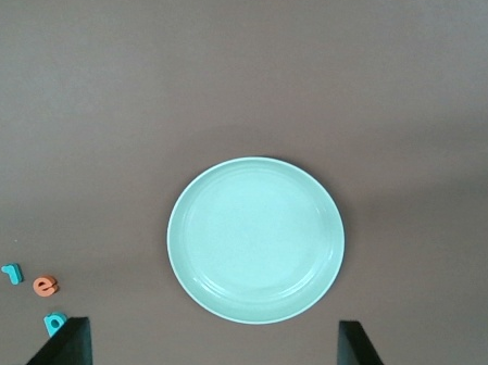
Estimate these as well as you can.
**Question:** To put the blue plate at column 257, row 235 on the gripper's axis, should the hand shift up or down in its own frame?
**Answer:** down

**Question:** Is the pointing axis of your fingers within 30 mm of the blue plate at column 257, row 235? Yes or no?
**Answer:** no

